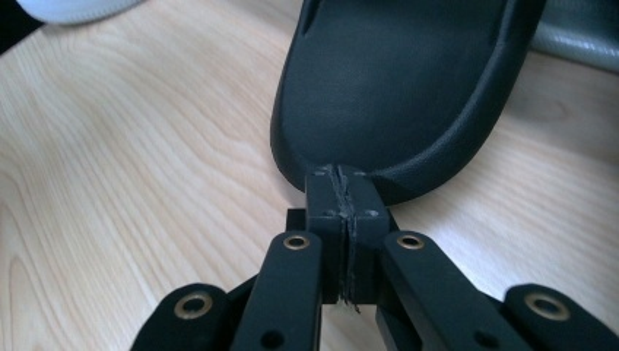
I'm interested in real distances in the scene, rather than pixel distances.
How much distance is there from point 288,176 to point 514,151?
0.09 metres

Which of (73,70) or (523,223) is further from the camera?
(73,70)

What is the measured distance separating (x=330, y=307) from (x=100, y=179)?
155 mm

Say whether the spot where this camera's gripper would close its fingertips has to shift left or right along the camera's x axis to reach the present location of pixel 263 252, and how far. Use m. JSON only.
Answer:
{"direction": "left", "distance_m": 0.027}

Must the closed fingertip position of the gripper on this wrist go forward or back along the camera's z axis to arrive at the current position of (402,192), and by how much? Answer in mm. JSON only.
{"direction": "back", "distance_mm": 17}

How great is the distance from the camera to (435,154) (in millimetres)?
92

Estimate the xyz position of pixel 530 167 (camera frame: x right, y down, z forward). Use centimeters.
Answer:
(8.3, -0.3, 11.7)

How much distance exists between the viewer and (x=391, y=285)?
6.9 cm

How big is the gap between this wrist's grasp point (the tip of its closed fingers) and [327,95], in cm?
3.8

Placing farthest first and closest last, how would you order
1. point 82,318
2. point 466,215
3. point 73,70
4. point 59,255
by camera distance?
point 73,70 → point 59,255 → point 82,318 → point 466,215

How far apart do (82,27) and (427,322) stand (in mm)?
375

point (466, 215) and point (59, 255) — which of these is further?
point (59, 255)

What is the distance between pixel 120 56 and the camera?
24.8 cm

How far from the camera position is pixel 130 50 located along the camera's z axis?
248 mm

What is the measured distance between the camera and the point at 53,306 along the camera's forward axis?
0.483 ft

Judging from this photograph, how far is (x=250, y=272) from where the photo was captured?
12.8 cm

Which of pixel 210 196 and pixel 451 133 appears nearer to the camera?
pixel 451 133

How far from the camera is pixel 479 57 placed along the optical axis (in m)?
0.09

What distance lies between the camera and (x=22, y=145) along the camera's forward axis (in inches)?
8.79

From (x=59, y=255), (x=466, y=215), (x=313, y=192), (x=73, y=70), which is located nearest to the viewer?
(x=313, y=192)

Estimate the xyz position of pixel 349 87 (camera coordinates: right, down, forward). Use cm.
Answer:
(1.5, -3.3, 11.8)

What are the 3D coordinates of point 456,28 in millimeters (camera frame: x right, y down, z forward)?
(47, -47, 101)

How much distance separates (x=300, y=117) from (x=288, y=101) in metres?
0.01

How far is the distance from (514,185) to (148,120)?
0.20 meters

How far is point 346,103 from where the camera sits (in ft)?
0.38

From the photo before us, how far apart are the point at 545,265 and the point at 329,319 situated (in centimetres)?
7.2

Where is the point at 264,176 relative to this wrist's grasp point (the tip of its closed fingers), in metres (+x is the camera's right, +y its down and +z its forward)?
(-0.029, -0.006, 0.038)
